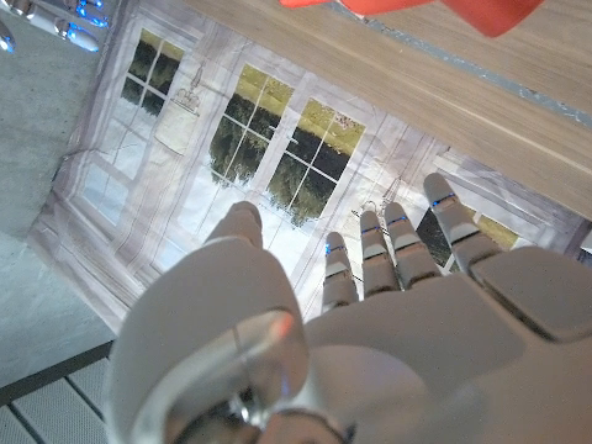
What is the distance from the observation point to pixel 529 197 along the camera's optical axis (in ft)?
1.580

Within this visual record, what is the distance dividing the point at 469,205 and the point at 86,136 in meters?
1.080

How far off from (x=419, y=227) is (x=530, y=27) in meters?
0.374

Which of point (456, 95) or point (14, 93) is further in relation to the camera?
point (14, 93)

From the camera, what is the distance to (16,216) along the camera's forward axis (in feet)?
3.195

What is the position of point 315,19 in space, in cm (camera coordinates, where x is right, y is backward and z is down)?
(3.0, -40.2, -26.9)

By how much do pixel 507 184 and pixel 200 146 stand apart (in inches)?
27.78

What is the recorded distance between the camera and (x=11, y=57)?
786 mm

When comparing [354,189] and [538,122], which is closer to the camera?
[538,122]

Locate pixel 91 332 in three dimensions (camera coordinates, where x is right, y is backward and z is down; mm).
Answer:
(-1052, -1517, 530)

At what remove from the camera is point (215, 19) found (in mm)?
703

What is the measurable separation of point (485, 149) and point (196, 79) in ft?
2.275

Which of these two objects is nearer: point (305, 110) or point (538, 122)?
point (538, 122)

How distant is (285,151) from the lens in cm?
65.1

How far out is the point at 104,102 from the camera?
88.3cm

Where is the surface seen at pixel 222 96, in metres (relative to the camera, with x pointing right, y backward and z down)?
(-0.181, -0.719, -0.290)

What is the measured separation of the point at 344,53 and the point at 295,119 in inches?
8.56

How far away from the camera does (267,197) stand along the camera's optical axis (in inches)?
26.17

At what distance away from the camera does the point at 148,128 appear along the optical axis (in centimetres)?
81.0

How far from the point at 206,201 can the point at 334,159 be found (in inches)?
13.65

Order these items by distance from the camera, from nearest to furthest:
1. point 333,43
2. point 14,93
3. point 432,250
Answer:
point 333,43, point 432,250, point 14,93

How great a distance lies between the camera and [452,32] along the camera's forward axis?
26.2 centimetres

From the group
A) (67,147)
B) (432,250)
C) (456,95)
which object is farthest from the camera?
(67,147)
